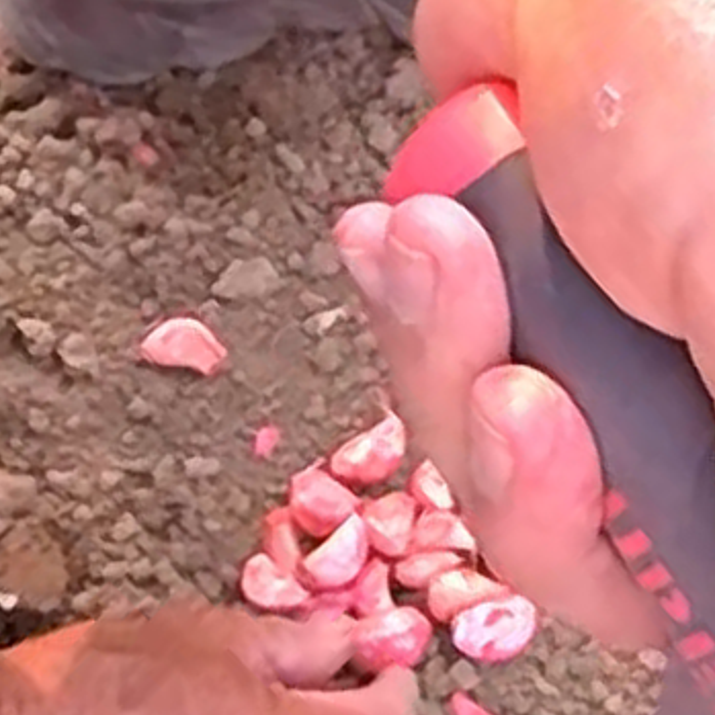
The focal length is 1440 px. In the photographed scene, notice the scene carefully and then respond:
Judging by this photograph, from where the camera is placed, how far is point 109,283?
56.2cm

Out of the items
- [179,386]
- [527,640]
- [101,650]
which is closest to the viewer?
[101,650]

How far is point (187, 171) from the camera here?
0.585 metres

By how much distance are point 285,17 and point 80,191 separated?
4.39 inches

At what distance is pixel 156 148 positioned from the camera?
0.589 m

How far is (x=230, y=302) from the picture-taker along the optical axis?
55.9 centimetres

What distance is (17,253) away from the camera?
0.569 meters

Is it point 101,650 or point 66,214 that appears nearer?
point 101,650

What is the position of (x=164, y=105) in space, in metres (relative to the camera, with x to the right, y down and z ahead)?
(-0.078, -0.102, 0.597)

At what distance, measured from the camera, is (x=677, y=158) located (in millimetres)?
156

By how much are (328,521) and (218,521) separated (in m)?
0.044

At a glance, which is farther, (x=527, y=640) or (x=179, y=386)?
(x=179, y=386)

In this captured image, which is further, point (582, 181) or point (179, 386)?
point (179, 386)

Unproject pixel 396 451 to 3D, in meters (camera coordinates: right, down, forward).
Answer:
(0.014, 0.034, 0.515)

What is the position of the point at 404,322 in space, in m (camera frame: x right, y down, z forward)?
(0.006, -0.004, 0.191)

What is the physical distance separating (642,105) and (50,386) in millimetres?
414

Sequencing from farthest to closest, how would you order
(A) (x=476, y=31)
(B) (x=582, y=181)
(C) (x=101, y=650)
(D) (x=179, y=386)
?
(D) (x=179, y=386), (C) (x=101, y=650), (A) (x=476, y=31), (B) (x=582, y=181)

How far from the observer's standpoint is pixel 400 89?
59.5 cm

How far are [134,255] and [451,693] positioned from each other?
211 mm

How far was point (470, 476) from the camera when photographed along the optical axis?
19.0 cm

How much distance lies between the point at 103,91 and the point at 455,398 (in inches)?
17.56

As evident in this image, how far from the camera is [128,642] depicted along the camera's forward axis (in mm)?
394

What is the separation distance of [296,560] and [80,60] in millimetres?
233
